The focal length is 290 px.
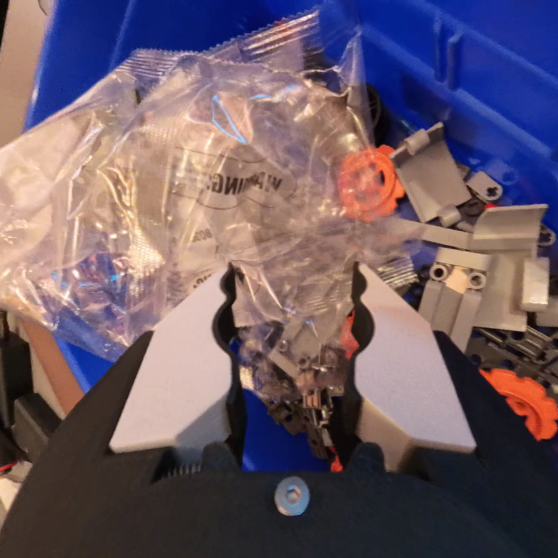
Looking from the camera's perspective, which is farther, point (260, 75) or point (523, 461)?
point (260, 75)

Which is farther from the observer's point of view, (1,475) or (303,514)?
(1,475)

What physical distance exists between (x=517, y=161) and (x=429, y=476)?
0.366 feet

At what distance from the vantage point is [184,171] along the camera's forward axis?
0.13 metres

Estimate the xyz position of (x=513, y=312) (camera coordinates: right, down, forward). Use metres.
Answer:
(0.107, 0.016, 0.124)

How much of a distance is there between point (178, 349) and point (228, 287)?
0.04 metres

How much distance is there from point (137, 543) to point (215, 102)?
140 millimetres

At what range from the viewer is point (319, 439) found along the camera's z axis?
0.18 metres

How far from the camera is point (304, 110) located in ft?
0.41

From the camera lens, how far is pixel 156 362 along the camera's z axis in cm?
8.0

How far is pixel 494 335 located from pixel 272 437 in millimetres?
141

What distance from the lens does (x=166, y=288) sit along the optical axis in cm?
13.7

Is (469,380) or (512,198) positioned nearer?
(469,380)

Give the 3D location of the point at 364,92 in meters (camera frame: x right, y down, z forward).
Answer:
(0.036, -0.077, 0.123)

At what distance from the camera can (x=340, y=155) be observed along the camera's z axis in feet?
0.42

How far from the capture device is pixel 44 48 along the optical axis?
0.475 ft

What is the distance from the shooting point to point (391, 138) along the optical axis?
15.9 cm
